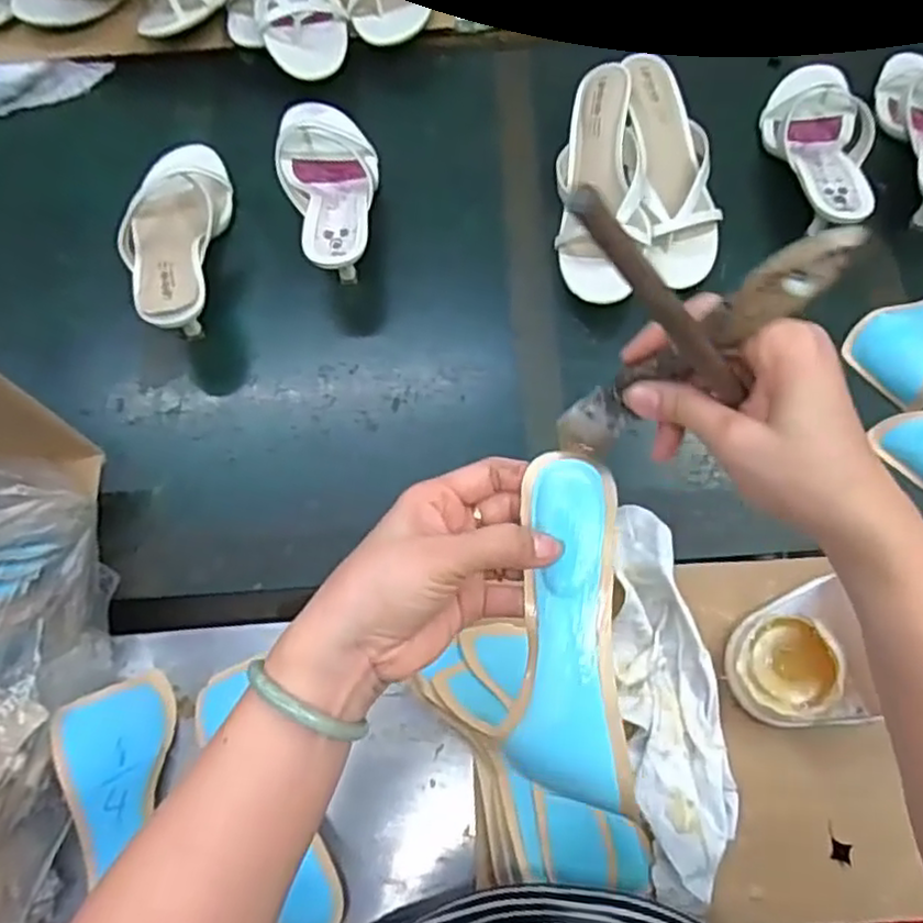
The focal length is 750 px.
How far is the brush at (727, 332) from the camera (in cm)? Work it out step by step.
Edges: (564, 451), (862, 226)
True size across the view ≈ 16.1 cm
Size in the image = sqrt((862 - 564)^2 + (451 - 226)^2) = 373 px
Depth = focal length * true size / size in the image = 750 * 16.1 / 373 = 32.4 cm
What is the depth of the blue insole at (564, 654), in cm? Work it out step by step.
Edges: (550, 451), (568, 798)
True size across the view ≈ 16.5 cm
Size in the image = sqrt((568 - 550)^2 + (798 - 451)^2) = 347 px
Depth = focal length * true size / size in the image = 750 * 16.5 / 347 = 35.7 cm
